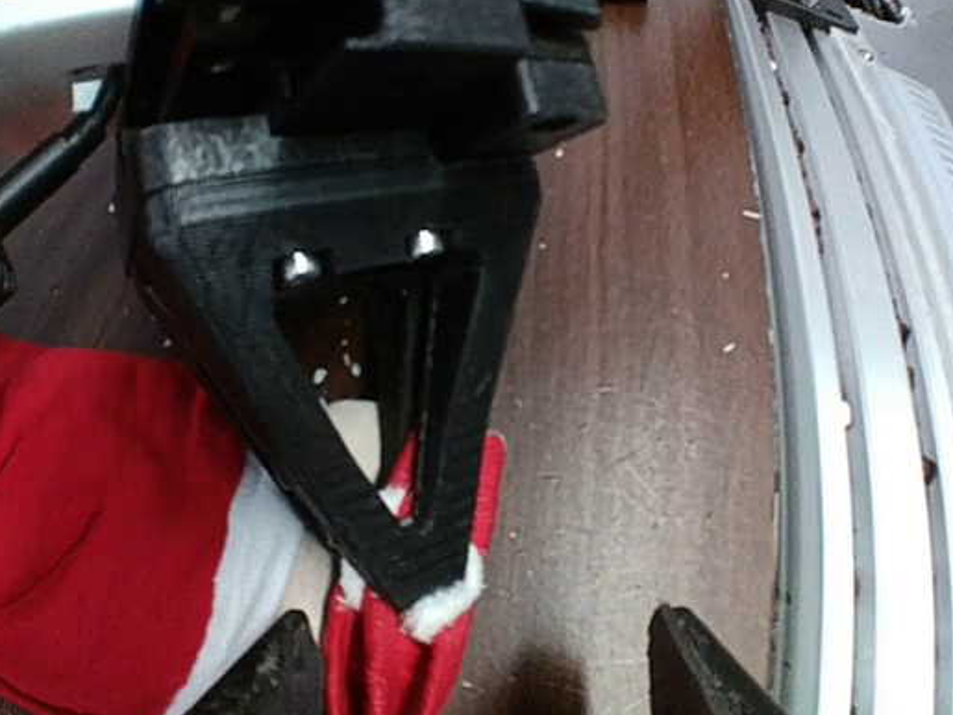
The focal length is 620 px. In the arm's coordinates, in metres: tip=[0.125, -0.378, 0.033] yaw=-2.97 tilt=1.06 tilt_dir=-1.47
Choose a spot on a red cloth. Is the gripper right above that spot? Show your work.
Red cloth: pixel (52, 488)
Going straight down, the gripper lands at: (471, 652)
Error right in the picture ≈ -0.093 m
Error up in the picture ≈ 0.022 m
Picture right, in the arm's axes = (cos(yaw), sin(yaw)) = (cos(-2.97), sin(-2.97)) = (-0.985, -0.171)
Picture up, in the arm's axes = (-sin(yaw), cos(yaw)) = (0.171, -0.985)
Move = error right × picture right + error up × picture up = -0.093 × (-0.985, -0.171) + 0.022 × (0.171, -0.985) = (0.095, -0.006) m
Target = tip + move = (0.125, -0.378) + (0.095, -0.006) = (0.220, -0.384) m
Distance to move = √(0.095² + (-0.006)²) = 0.095 m
Lined up (within 0.02 m)? 0.095 ≥ 0.02, so no
